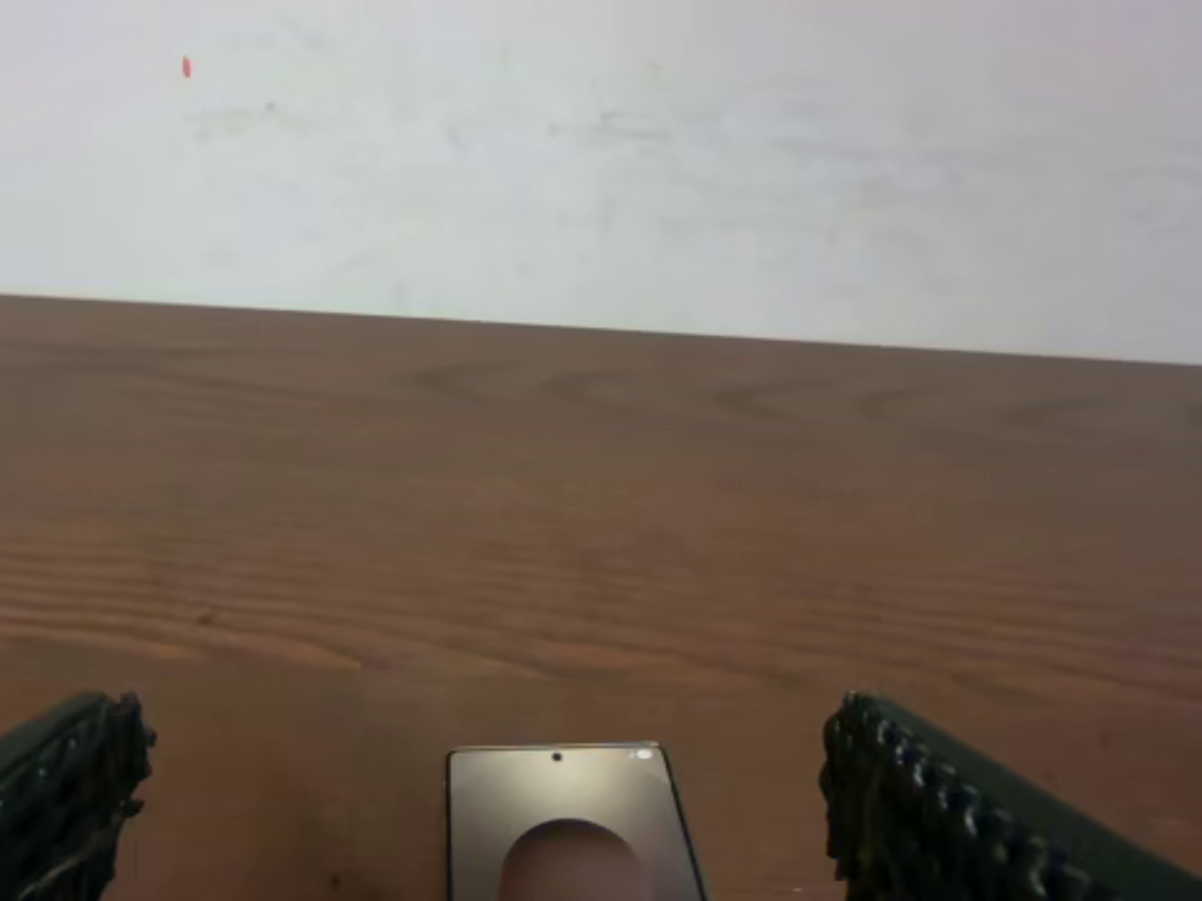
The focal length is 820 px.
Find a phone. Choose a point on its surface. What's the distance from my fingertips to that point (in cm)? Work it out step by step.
Where the fingertips would meet: at (479, 739), depth ≈ 9.5 cm
Phone: at (567, 824), depth ≈ 25.5 cm
Ahead = object depth - fingertip depth = 25.5 - 9.5 = 16.0 cm
Right of the fingertips ≈ 2.6 cm
Down from the fingertips ≈ 8.4 cm
Straight-line distance = √(ahead² + right² + down²) = √(16.0² + 2.6² + 8.4²) = 18.3 cm
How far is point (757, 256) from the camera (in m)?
0.589
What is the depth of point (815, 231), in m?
0.579
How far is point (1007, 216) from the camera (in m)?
0.574
